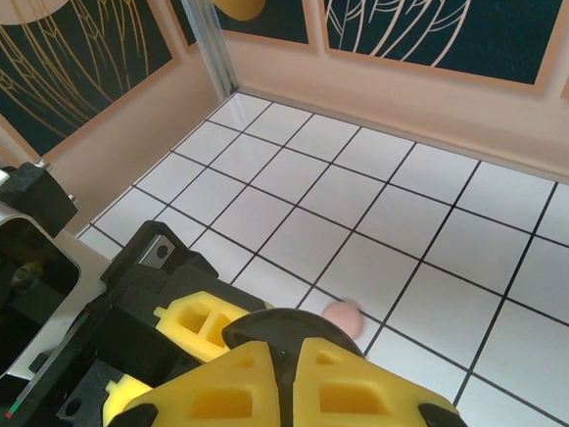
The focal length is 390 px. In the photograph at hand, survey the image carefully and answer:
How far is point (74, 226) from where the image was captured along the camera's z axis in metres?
0.668

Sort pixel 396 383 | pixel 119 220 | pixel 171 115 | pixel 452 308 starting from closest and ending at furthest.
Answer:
pixel 396 383
pixel 452 308
pixel 119 220
pixel 171 115

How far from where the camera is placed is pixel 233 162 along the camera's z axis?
2.259 feet

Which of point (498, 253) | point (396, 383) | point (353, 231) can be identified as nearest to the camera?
point (396, 383)

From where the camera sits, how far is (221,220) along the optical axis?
60.6cm

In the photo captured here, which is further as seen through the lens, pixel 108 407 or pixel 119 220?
pixel 119 220

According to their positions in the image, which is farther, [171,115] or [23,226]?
[171,115]

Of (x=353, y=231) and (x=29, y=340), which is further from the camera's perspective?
(x=353, y=231)

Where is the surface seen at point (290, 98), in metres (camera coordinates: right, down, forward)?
(0.012, -0.233, 0.787)

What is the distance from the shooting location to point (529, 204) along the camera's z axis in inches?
20.22

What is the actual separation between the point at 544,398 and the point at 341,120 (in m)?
0.498

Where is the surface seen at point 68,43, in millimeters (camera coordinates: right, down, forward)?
(-340, -267, 599)

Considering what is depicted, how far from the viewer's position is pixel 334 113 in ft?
2.360

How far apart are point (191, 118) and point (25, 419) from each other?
747 mm

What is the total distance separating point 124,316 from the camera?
5.76 inches

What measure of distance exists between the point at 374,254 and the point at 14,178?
1.486ft

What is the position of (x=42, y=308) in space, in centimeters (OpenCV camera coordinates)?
(-7.4, 2.9, 11.6)

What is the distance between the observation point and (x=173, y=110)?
0.799 metres

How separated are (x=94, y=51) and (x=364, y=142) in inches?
18.68

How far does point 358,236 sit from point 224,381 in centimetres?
47.9

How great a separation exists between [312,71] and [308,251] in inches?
13.92

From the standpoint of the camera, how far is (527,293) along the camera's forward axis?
17.38 inches

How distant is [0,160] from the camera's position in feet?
0.402
